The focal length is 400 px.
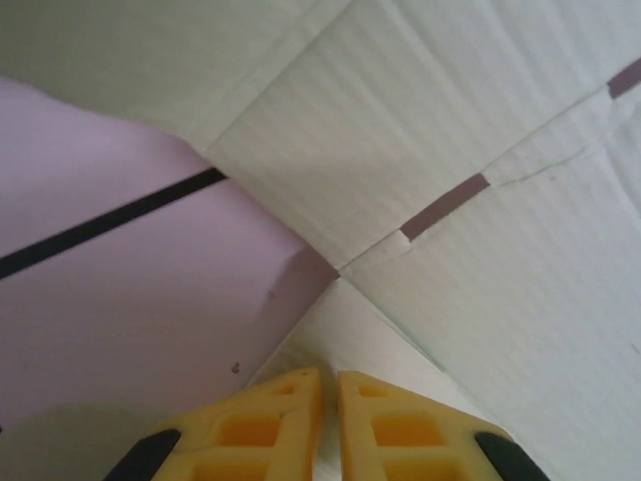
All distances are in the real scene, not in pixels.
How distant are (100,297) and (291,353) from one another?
0.142 feet

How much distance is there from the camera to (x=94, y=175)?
0.086m

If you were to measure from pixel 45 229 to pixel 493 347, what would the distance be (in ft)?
0.365

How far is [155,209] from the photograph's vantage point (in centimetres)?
9.1

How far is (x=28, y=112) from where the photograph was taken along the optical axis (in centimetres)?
8.3

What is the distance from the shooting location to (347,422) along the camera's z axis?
2.68 inches

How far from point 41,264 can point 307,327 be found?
0.188 ft

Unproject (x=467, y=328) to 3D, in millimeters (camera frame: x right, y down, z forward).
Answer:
(39, 23, 105)

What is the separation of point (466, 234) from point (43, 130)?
0.097 m

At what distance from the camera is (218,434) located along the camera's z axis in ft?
0.222

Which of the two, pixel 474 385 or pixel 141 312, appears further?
pixel 474 385

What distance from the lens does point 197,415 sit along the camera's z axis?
0.229 feet

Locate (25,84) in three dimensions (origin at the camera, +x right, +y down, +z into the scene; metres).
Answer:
(-0.062, -0.033, 0.083)

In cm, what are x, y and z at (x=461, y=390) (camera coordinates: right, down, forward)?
(3.9, 4.1, 10.8)

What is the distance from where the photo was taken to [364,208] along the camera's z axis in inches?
3.65

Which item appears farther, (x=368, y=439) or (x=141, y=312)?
(x=141, y=312)

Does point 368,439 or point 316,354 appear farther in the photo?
point 316,354

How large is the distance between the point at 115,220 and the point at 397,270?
66mm

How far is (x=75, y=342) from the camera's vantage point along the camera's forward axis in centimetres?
8.1

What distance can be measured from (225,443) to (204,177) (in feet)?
0.191

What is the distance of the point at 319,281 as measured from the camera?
10.4 cm

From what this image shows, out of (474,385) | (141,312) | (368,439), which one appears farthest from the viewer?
(474,385)

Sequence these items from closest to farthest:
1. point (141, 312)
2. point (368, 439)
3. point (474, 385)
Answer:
point (368, 439), point (141, 312), point (474, 385)
